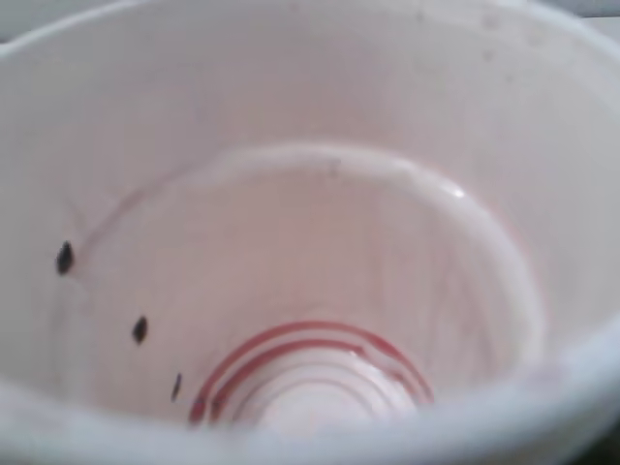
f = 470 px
How far into the scene is point (15, 26), counting from the camera in millimeters?
Point (15, 26) sits about 301 millimeters away.
